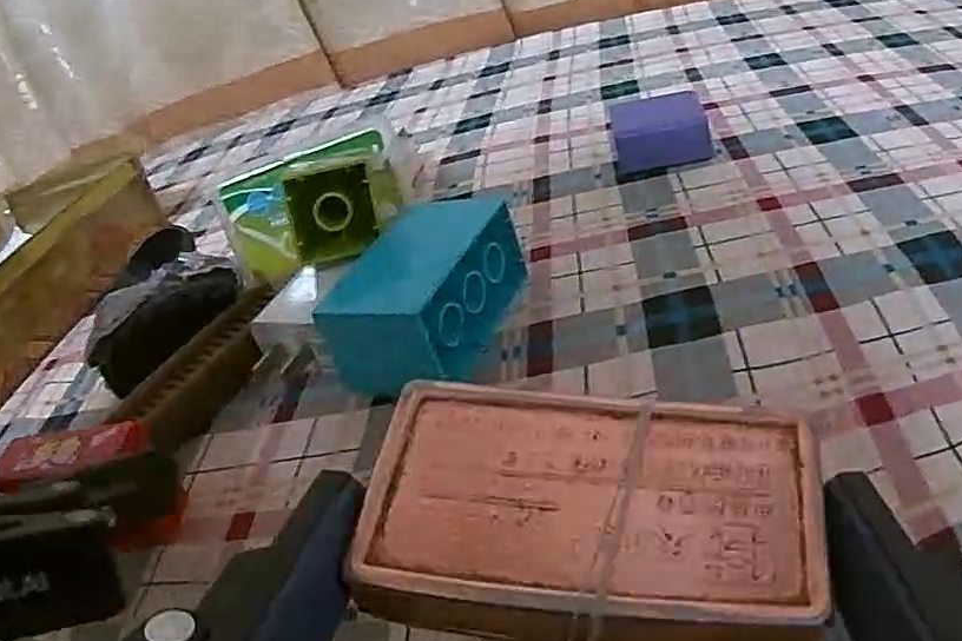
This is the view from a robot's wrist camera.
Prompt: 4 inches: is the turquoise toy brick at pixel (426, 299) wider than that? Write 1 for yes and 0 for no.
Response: 0

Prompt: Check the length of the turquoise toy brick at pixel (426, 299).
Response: 7.4 centimeters.

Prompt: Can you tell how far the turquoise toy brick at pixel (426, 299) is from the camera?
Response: 19.1 centimeters.

